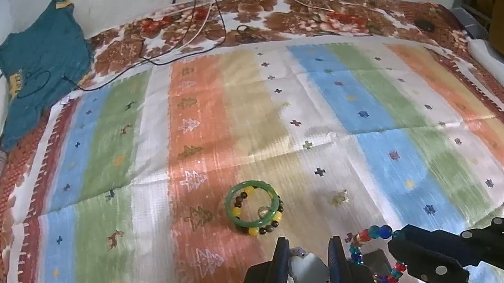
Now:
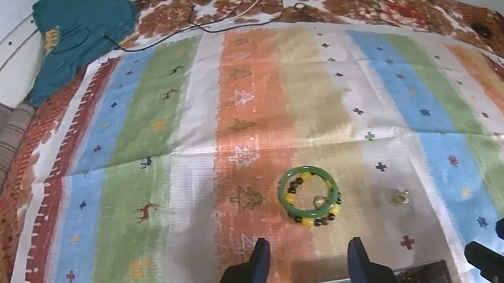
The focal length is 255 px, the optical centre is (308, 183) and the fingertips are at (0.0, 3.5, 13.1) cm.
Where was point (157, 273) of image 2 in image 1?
out of view
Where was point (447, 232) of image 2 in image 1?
[392, 224]
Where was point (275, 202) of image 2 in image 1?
[223, 218]
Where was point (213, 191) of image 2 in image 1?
[169, 214]
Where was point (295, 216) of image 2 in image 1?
[242, 228]
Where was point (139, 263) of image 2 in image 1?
out of view
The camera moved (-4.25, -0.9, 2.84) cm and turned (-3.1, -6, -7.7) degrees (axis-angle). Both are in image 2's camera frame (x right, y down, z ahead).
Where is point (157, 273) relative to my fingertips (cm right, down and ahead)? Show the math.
Match in image 1: out of view, so can't triangulate
Estimated depth: about 24.3 cm
Right of the camera: about -17.4 cm
Down from the camera: about 10.4 cm
From the fingertips = (right, down, depth) - fingertips = (-17.4, 10.4, 24.3) - (0.0, 3.5, 13.1) = (-17.4, 6.9, 11.2) cm
If I closed now, would that point be between the fingertips? no
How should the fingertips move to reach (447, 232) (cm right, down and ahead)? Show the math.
Match in image 1: (392, 224)
Lens distortion: too large to triangulate
Estimated depth: about 30.7 cm
Right of the camera: about 19.1 cm
Down from the camera: about 6.7 cm
From the fingertips = (right, down, depth) - fingertips = (19.1, 6.7, 30.7) - (0.0, 3.5, 13.1) = (19.1, 3.2, 17.6) cm
If I closed now, would that point be between the fingertips? no
